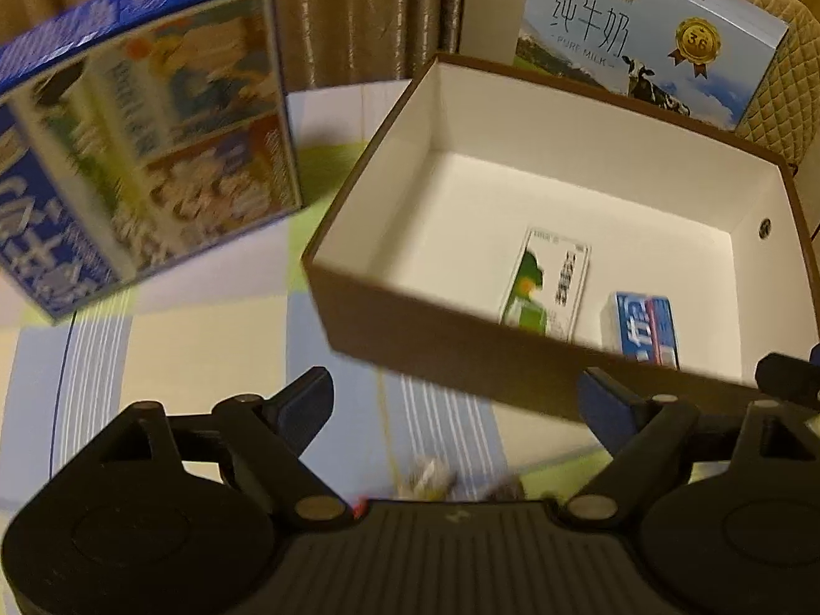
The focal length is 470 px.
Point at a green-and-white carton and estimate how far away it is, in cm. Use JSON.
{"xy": [547, 287], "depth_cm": 34.7}
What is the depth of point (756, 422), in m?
0.077
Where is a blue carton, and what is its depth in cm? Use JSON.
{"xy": [644, 328], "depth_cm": 33.3}
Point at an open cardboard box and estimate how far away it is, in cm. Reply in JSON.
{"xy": [775, 215], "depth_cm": 35.0}
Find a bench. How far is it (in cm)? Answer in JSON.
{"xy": [188, 353], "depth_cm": 31.5}
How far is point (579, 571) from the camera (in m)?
0.048
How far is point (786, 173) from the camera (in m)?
0.341
